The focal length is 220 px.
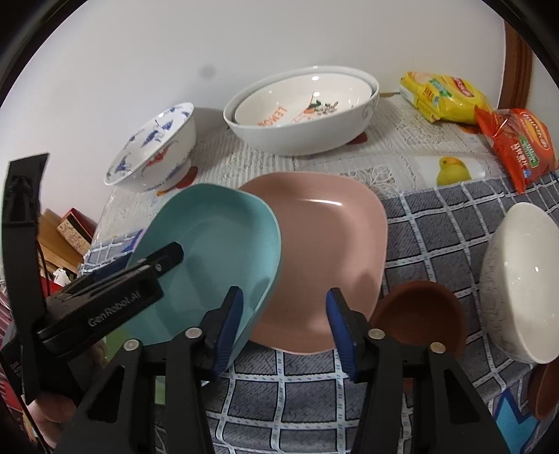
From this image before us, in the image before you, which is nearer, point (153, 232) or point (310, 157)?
point (153, 232)

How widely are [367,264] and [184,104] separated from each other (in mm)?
352

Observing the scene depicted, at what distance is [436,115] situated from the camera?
0.201 meters

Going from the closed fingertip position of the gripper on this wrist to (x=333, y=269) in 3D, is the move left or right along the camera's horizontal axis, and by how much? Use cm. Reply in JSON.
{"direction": "right", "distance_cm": 3.7}

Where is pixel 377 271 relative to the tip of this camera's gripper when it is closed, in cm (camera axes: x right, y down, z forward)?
(6.1, -1.4, 0.2)

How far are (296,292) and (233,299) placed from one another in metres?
0.074

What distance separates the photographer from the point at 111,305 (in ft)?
0.264

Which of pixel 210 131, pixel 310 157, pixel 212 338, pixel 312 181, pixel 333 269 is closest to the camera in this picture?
pixel 212 338

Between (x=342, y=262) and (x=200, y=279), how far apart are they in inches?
4.43

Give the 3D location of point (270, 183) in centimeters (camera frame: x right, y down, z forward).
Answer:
(-1.3, -5.1, 19.7)

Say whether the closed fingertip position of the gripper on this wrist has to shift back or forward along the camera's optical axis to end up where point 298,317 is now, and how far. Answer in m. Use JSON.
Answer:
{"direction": "forward", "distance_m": 0.021}

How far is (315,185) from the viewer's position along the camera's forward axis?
18.5 cm

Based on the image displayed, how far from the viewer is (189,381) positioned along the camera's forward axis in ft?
0.163

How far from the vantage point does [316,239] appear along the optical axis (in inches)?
7.03

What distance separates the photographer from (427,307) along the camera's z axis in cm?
11.5

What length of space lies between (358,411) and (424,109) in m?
0.362

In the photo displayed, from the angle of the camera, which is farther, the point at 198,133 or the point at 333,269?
the point at 198,133

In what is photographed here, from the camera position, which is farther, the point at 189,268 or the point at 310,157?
the point at 310,157

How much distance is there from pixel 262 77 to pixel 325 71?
0.104 m

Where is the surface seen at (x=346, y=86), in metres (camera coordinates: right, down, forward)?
(0.089, -0.216, 0.241)

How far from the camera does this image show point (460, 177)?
170 millimetres

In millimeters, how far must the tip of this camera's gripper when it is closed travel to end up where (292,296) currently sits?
34

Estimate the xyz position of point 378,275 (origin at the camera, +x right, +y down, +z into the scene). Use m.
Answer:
(0.061, 0.024, 0.128)

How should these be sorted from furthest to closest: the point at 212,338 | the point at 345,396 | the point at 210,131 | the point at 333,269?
the point at 210,131, the point at 333,269, the point at 345,396, the point at 212,338

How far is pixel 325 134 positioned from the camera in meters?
0.187

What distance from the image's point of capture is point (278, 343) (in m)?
0.127

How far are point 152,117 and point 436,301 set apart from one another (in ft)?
1.604
